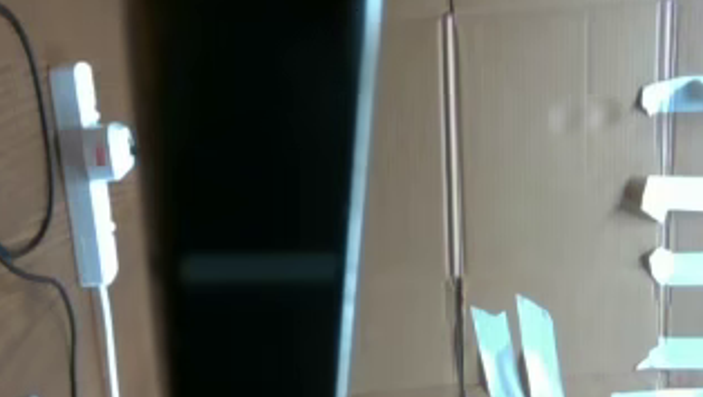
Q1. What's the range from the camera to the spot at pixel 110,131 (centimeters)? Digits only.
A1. 62.4

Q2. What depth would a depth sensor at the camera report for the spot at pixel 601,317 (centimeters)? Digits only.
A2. 116.1

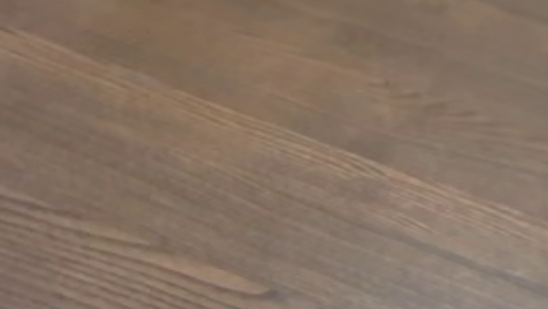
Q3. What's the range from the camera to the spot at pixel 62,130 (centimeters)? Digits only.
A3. 55.2

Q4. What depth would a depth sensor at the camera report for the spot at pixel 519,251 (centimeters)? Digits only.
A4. 50.0

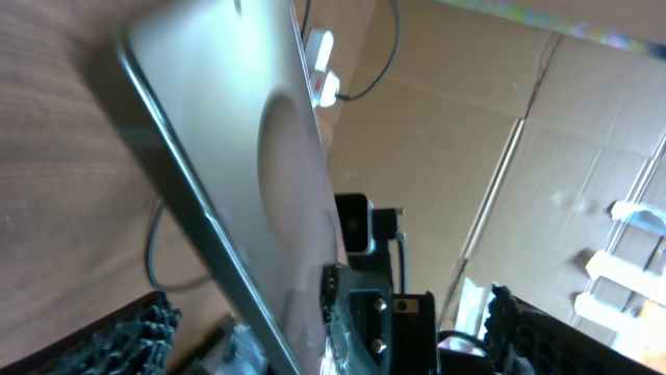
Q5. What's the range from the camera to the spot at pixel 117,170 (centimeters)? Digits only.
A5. 24.1

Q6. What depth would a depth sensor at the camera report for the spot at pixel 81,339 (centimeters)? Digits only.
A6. 6.5

